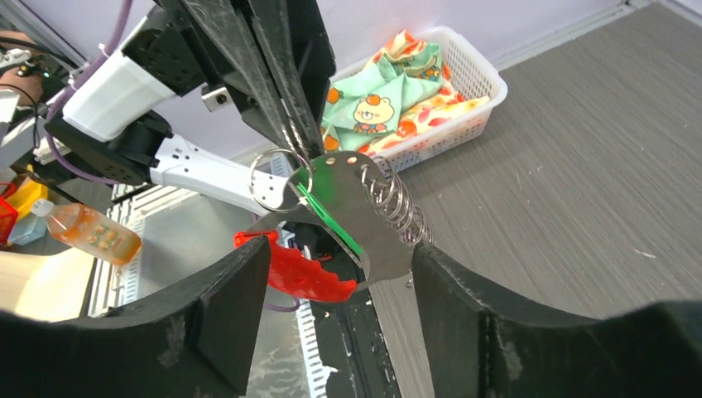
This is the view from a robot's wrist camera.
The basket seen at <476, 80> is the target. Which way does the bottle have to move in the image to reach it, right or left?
right
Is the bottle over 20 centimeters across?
Nope
